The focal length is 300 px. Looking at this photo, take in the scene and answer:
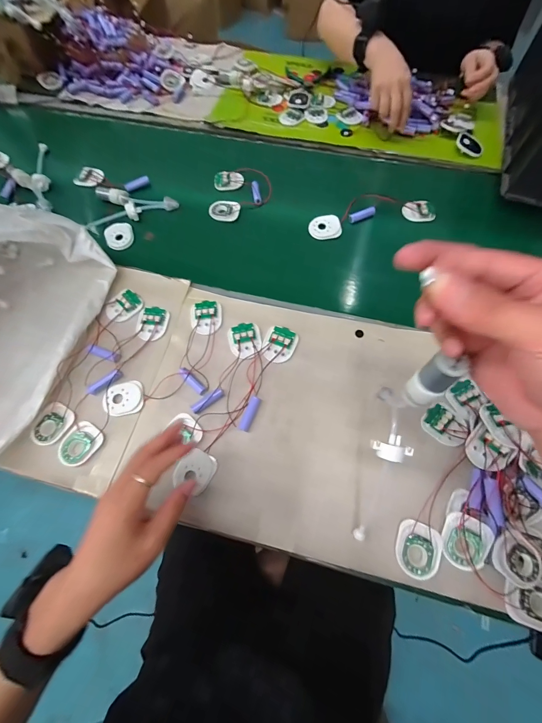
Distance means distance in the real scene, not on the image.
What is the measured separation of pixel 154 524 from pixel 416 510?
0.302 metres

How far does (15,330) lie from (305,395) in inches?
19.71

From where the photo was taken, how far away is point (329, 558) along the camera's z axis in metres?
0.353

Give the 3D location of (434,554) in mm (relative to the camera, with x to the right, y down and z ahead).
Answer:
(191, 224, 347)

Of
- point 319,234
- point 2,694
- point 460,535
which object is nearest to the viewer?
point 2,694

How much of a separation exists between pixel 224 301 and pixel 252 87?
60.2 cm

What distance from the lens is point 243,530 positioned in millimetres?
371

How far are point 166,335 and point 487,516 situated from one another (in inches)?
19.29

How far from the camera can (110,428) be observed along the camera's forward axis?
1.378ft

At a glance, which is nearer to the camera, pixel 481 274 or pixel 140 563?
pixel 481 274

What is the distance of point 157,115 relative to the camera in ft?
2.375

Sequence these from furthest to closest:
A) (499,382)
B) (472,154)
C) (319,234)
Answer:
1. (472,154)
2. (319,234)
3. (499,382)

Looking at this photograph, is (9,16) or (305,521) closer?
(305,521)

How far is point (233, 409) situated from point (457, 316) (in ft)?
1.023

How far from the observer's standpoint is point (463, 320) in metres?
0.164

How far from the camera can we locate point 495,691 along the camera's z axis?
1054mm

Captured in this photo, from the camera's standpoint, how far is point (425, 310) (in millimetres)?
180

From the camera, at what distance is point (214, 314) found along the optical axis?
475 mm

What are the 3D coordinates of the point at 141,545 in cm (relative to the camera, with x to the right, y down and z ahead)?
(-11.9, 16.9, 27.4)

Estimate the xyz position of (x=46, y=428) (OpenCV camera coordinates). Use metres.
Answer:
(-0.324, 0.096, 0.429)

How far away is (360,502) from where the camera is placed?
37.8cm

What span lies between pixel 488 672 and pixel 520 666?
0.394 ft
